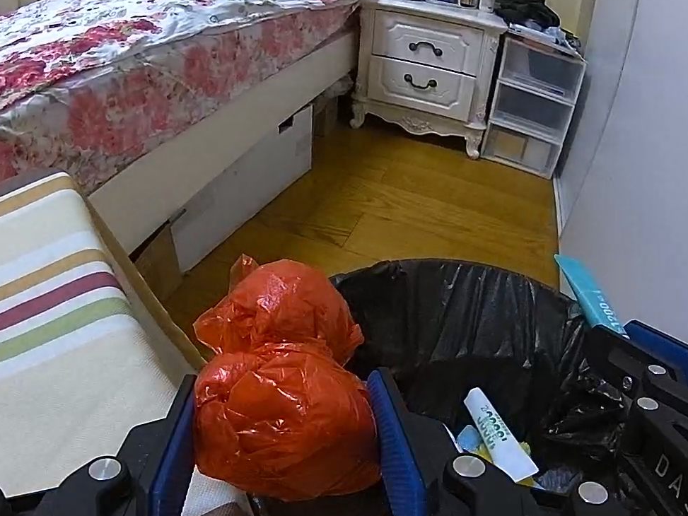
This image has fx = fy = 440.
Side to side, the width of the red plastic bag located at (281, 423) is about 0.041 metres.
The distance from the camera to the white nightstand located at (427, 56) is 1.363 metres.
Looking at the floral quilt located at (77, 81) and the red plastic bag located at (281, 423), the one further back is the floral quilt.
